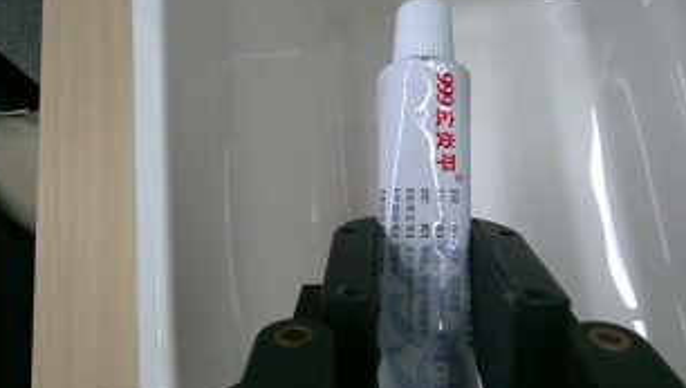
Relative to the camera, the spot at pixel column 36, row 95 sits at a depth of twenty-one inches.
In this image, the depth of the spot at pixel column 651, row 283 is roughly seven inches.
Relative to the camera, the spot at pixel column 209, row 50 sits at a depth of five inches.
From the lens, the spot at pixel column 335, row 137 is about nine inches away.
